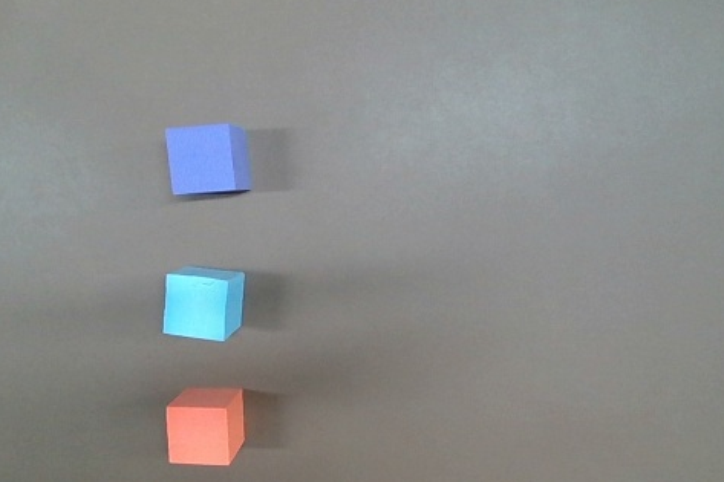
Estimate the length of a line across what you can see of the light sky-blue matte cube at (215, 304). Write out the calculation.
Actual size: about 7.4 cm
Opposite edges: (166, 301), (242, 306)
Size in the image = sqrt((242 - 166)^2 + (306 - 301)^2) = 76 px
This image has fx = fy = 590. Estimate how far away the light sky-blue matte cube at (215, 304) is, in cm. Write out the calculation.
Distance = focal length * actual size / size in the image = 590 * 7.4 / 76 = 57.4 cm
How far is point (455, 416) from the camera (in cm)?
63.0
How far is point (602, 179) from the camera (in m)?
0.574
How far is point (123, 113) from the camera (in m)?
0.595
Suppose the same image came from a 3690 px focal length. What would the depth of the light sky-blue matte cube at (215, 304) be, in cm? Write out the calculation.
Distance = focal length * actual size / size in the image = 3690 * 7.4 / 76 = 359.3 cm
